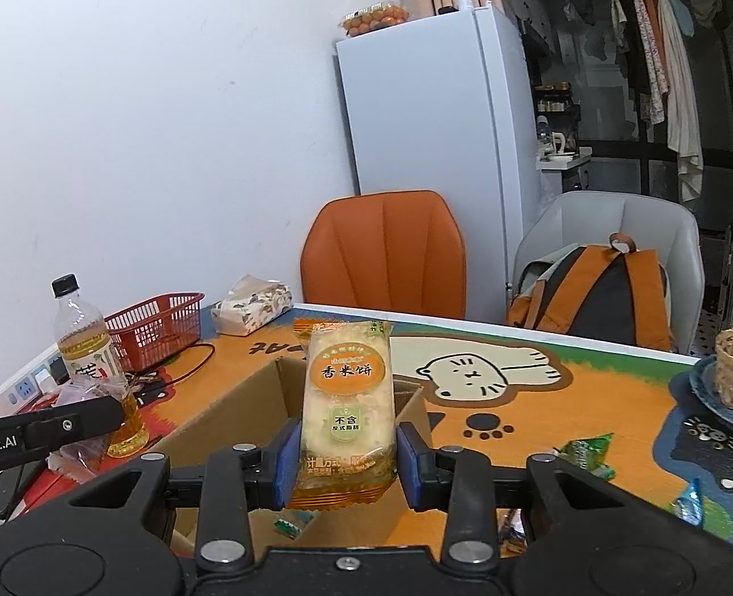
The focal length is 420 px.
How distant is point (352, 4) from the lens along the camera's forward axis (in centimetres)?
130.5

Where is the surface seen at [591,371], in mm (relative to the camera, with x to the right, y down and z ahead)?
(287, 88, 479)

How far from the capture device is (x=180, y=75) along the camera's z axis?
84.4 centimetres

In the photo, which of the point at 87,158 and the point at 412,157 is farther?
the point at 412,157

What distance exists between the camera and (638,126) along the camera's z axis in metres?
2.461

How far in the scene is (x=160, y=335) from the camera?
0.666 meters

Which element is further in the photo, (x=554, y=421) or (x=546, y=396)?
(x=546, y=396)

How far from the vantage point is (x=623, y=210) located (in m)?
0.850

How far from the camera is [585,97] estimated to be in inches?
104.34

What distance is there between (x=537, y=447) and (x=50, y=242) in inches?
34.15

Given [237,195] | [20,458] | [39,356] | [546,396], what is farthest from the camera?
[237,195]

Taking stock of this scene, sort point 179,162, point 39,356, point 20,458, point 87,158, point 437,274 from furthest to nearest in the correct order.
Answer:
point 437,274
point 179,162
point 87,158
point 39,356
point 20,458

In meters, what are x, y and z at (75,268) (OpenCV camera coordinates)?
(-0.579, -0.069, 0.700)

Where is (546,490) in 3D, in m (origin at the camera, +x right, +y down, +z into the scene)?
(0.037, 0.038, 0.073)

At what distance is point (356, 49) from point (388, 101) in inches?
8.41

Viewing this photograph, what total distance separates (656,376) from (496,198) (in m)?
0.807

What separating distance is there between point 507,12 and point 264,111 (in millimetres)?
1093

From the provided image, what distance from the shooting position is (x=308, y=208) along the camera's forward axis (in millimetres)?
1240

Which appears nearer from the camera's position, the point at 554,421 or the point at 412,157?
the point at 554,421

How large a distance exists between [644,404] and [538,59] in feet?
10.172

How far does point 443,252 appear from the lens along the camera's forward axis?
1.155m

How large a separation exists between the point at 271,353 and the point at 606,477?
1.683ft

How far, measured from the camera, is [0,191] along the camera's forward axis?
0.545m
